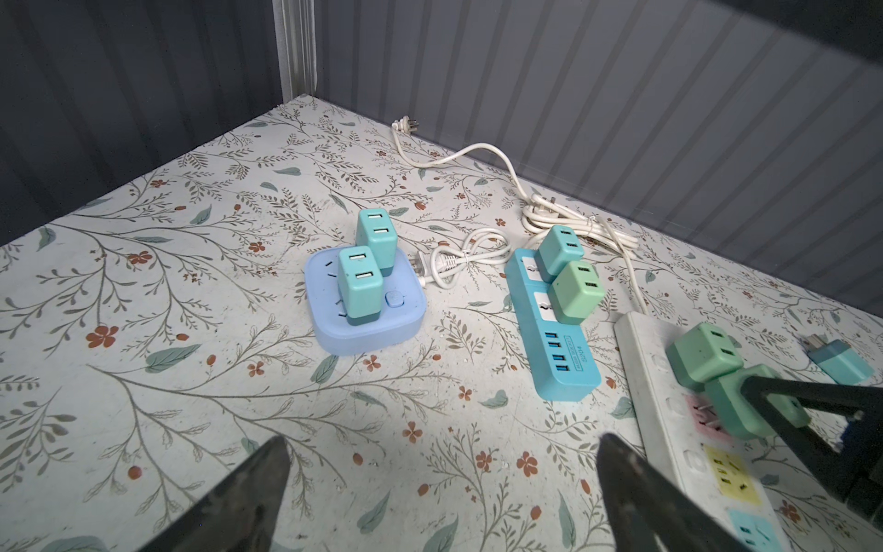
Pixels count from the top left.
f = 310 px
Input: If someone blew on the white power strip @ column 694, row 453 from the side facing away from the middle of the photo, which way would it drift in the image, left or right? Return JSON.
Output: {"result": "left"}
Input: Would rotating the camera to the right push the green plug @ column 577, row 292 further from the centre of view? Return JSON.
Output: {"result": "no"}
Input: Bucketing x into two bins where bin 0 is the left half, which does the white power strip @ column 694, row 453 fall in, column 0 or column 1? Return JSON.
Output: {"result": "column 1"}
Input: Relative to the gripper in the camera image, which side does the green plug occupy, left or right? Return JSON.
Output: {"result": "right"}
